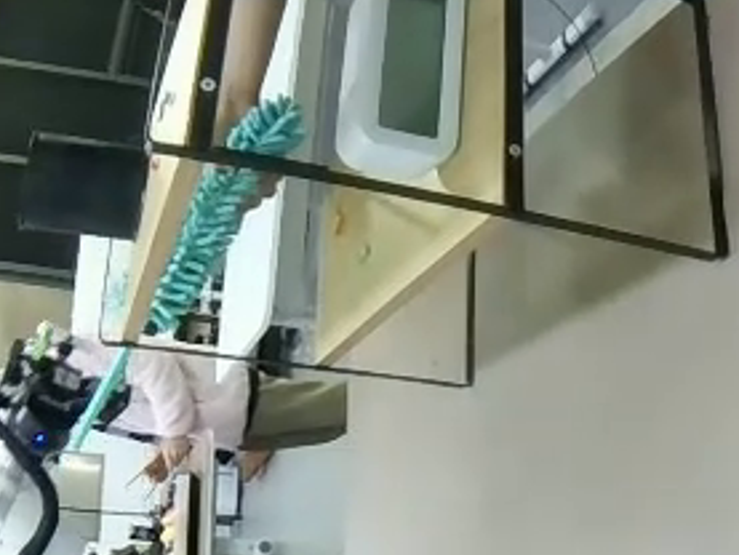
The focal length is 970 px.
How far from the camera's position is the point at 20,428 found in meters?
1.102

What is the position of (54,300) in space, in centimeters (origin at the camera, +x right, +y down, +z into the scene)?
(-203.1, 11.2, 597.1)

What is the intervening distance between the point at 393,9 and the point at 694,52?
8.67 inches

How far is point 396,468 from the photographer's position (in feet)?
3.655

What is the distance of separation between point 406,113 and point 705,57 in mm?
223

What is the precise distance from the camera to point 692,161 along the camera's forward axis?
637mm

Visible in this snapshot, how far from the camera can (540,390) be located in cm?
79.9

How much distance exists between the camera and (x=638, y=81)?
72.1cm

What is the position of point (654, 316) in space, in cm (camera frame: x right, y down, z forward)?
(19.9, 2.6, 65.3)

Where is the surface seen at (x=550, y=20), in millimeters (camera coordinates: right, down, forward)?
(478, -713, 2542)

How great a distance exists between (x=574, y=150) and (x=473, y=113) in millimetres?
245

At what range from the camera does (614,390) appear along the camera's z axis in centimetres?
68.9

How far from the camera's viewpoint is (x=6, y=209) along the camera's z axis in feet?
19.302

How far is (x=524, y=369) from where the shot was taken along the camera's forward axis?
0.834m

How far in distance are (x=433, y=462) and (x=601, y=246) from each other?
361 millimetres

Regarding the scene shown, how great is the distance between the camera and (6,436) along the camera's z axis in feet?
3.607

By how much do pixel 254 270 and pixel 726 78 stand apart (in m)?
1.618

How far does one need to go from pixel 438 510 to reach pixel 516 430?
0.606 feet
